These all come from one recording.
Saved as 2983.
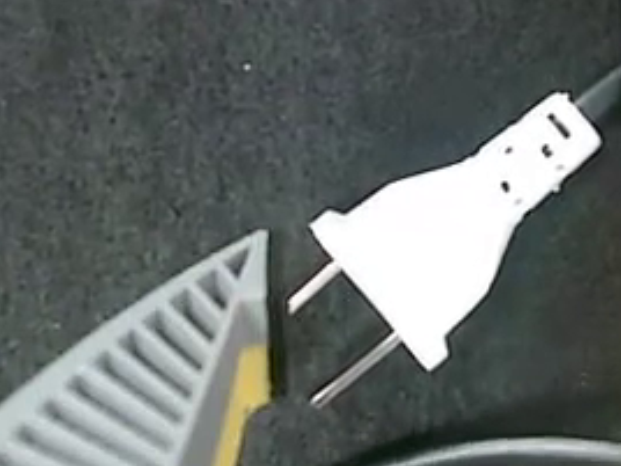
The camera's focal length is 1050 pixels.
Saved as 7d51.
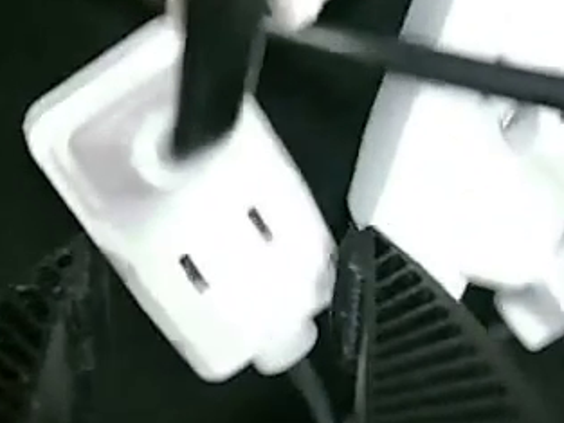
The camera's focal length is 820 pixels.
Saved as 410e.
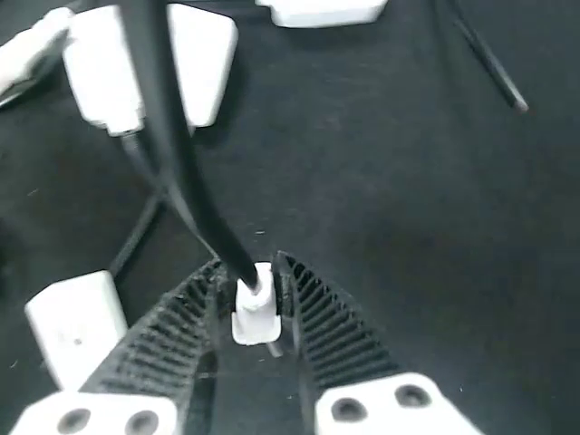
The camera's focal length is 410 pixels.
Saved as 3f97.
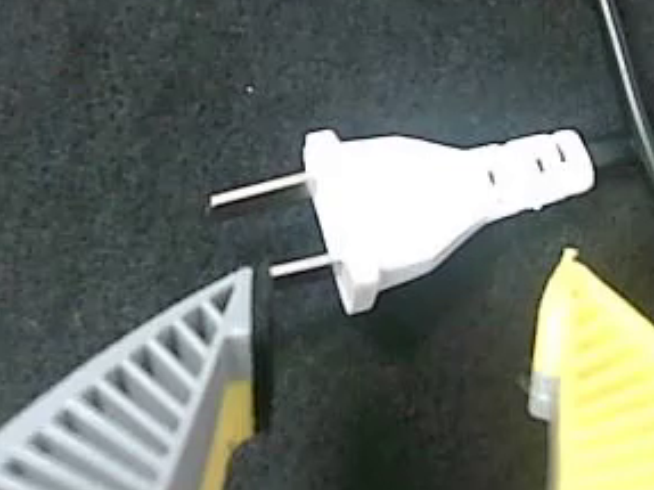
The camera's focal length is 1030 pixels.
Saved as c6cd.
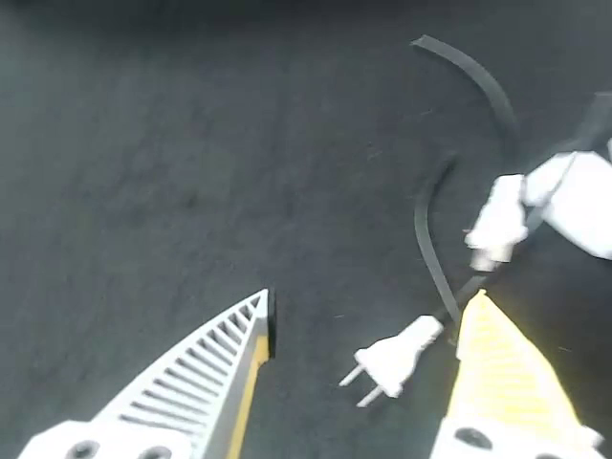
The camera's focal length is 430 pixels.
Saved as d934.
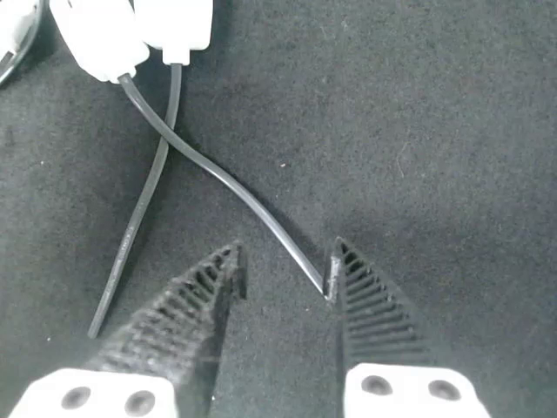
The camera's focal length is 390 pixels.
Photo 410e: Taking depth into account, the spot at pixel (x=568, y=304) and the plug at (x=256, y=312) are eighteen centimetres apart.
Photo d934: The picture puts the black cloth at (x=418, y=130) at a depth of seventeen centimetres.
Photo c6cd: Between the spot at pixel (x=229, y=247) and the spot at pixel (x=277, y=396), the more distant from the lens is the spot at pixel (x=229, y=247).
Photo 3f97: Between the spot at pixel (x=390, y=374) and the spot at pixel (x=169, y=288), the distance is three centimetres.
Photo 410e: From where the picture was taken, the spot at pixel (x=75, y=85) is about nineteen centimetres away.
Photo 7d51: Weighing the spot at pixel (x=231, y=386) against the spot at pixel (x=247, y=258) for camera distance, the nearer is the spot at pixel (x=247, y=258).
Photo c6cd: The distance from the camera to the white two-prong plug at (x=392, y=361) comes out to twenty centimetres.
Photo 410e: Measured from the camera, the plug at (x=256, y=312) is twelve centimetres away.
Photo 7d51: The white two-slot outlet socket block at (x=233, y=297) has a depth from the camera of thirteen centimetres.
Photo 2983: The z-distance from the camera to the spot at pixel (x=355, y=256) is fourteen centimetres.
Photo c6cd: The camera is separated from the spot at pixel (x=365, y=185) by twenty-five centimetres.
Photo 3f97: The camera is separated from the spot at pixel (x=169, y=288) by fifteen centimetres.
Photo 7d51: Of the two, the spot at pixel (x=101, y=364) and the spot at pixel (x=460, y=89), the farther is the spot at pixel (x=101, y=364).
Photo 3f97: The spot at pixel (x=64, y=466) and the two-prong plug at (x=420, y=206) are six centimetres apart.
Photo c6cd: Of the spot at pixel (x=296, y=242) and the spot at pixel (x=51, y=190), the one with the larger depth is the spot at pixel (x=51, y=190).
